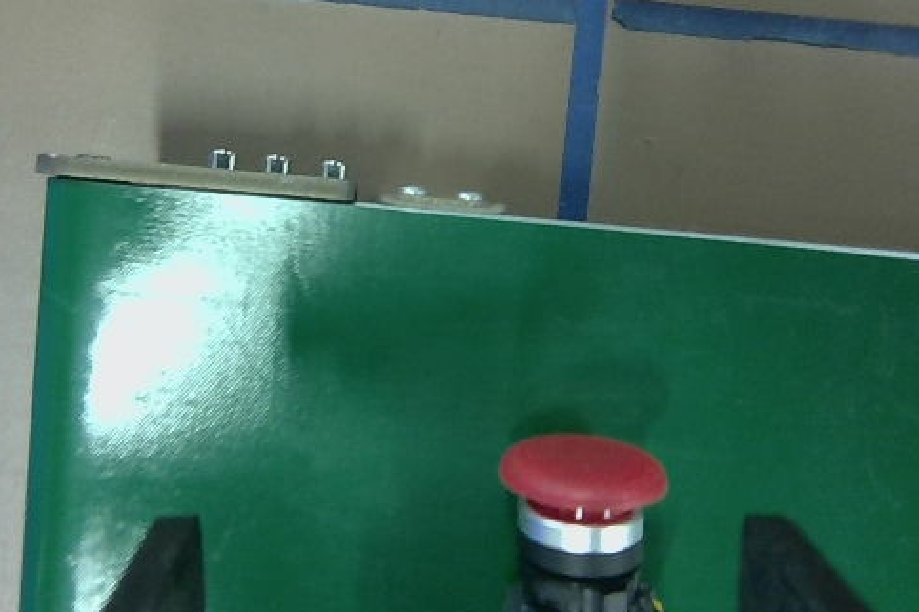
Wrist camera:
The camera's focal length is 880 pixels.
Do you know how far the fingertips are from the red cap at (x=582, y=479) (cm)? The red cap at (x=582, y=479) is located 6.3 cm from the end effector's fingertips.
